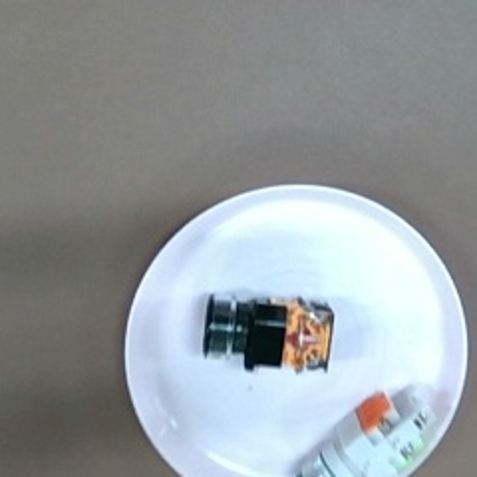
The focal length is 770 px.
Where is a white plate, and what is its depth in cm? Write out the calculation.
Location: (239, 430)
Endpoints: (126, 350), (466, 350)
Size in the image = 466 − 126 = 340 px
Actual size ≈ 18.5 cm
Depth = focal length × actual size / size in the image = 770 × 18.5 / 340 = 41.9 cm
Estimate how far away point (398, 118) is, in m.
0.411
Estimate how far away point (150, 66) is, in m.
0.399
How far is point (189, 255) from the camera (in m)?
0.414
